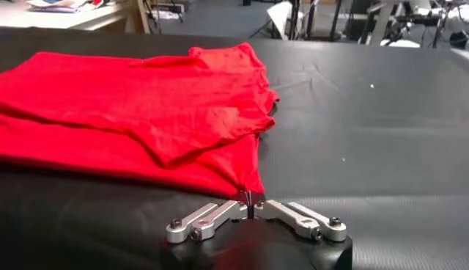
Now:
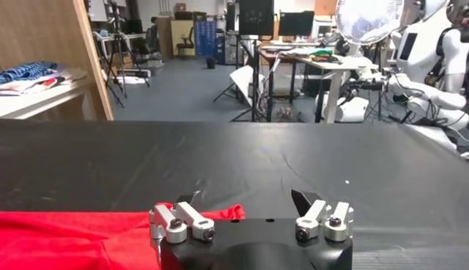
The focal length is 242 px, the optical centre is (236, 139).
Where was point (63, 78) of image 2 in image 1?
[108, 0]
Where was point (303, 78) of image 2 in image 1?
[347, 18]
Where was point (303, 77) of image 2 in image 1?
[348, 16]
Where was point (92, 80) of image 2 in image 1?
[134, 3]
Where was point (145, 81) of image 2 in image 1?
[179, 16]
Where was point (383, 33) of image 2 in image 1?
out of view
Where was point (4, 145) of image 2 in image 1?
[74, 47]
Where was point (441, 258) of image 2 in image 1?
[441, 137]
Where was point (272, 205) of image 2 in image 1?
[300, 95]
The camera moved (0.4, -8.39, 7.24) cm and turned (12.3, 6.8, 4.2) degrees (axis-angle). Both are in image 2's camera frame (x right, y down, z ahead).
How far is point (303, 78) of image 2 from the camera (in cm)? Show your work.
Same point in image 1: (347, 18)
Lens distortion: small
Without the rotation = (347, 18) rotated by (-12.3, -6.8, -4.2) degrees = (301, 75)
Disparity in y = 75 − 78 = -3 px, too small to triangulate
Estimated depth ≈ 397.9 cm
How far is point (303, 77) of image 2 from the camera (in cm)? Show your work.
Same point in image 1: (348, 16)
Lens distortion: small
Without the rotation = (348, 16) rotated by (-12.3, -6.8, -4.2) degrees = (301, 74)
Disparity in y = 74 − 77 = -3 px, too small to triangulate
Estimated depth ≈ 391.2 cm
